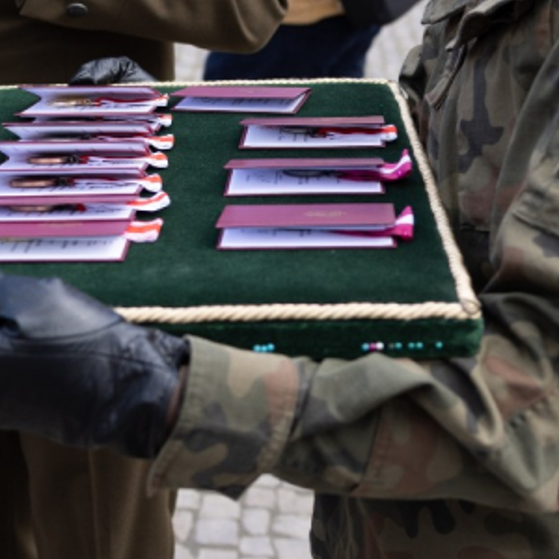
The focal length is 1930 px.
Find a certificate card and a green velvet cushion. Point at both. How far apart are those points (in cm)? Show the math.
Certificate card: pixel (312, 226), depth: about 128.0 cm
Green velvet cushion: pixel (181, 245), depth: about 126.6 cm
Gap across the image: about 8.7 cm
Depth gap = 128.0 - 126.6 = 1.4 cm
Distance = sqrt(gap across the image^2 + depth gap^2) = sqrt(8.7^2 + 1.4^2) = 8.8 cm
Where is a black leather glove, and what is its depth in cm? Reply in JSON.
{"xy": [32, 364], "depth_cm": 116.9}
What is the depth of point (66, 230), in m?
1.280
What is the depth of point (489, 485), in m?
1.209
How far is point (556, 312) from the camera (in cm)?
117.8
